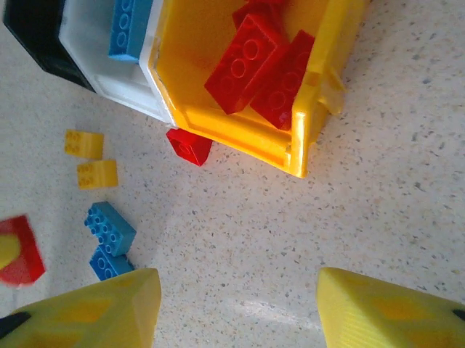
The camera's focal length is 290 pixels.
### Toward the loose red brick at x=189, y=146 in the image: is the yellow bin at x=189, y=80 moved up or down?
down

### To align with the stationary gripper, must the loose red brick at x=189, y=146 move right? (Y/N)
Y

### Which side of the jaws is the yellow bin at x=189, y=80 on in the picture, left or right?
left

### Along the gripper's pointing axis, does a displacement of 21 cm bring the fingertips beyond the plane level with the yellow bin at x=189, y=80? (Y/N)
Y

